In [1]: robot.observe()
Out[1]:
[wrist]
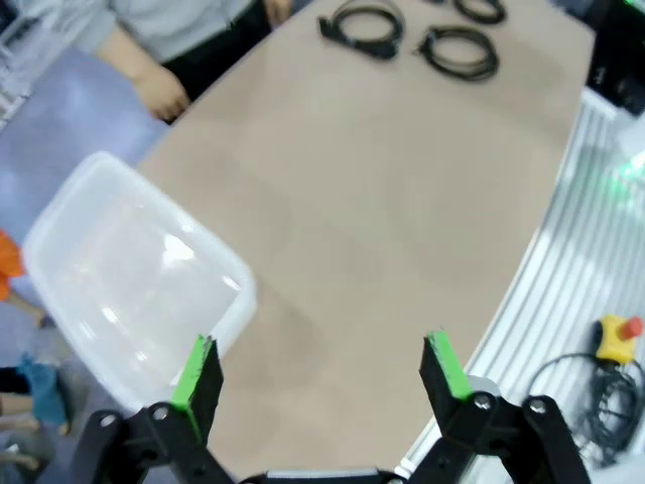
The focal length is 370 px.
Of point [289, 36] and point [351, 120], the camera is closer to point [351, 120].
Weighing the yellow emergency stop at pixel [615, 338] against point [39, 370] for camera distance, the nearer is the yellow emergency stop at pixel [615, 338].
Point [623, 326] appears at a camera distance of 468 mm.
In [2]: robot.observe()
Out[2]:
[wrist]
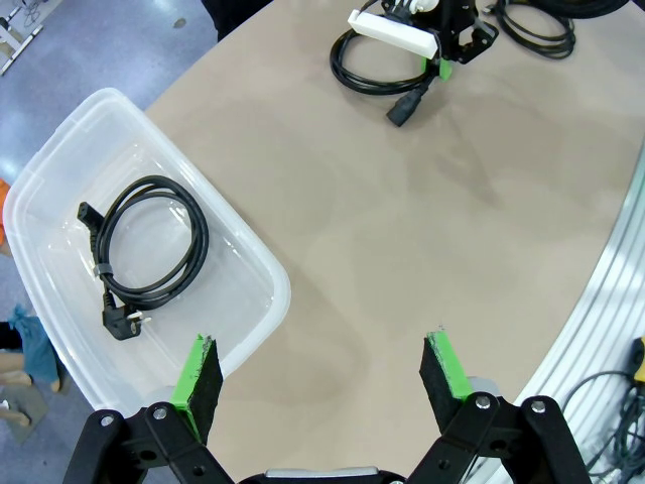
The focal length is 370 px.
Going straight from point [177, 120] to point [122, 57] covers 1738 mm.
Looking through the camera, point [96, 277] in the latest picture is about 398 mm away.
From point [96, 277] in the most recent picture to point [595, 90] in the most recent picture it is 770 mm.
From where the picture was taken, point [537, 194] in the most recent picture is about 390 mm away.
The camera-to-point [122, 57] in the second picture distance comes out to 1627 mm.
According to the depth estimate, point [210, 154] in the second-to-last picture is 563 mm from the camera.
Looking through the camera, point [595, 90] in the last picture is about 420 mm away.
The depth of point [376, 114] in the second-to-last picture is 562 mm.
